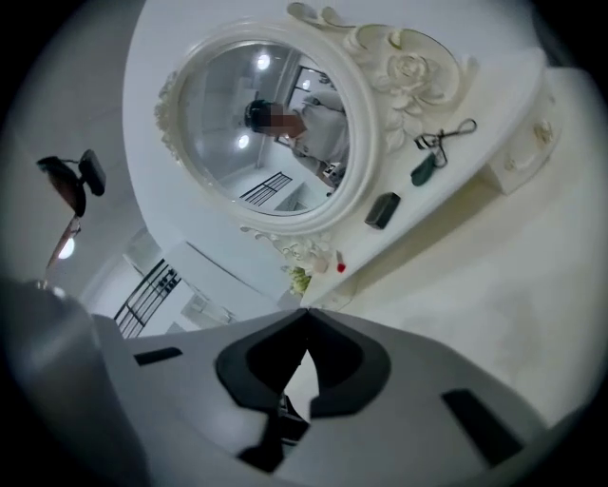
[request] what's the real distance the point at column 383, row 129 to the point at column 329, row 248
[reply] approx 30.8 centimetres
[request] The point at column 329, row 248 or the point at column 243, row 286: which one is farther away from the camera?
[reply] The point at column 243, row 286 is further away.
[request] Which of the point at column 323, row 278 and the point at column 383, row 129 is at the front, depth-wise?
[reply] The point at column 383, row 129 sits closer.
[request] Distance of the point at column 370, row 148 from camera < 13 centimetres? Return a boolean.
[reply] False
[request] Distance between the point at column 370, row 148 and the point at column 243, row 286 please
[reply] Around 115.8 centimetres.
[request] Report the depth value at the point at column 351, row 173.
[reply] I'd estimate 24.3 centimetres.
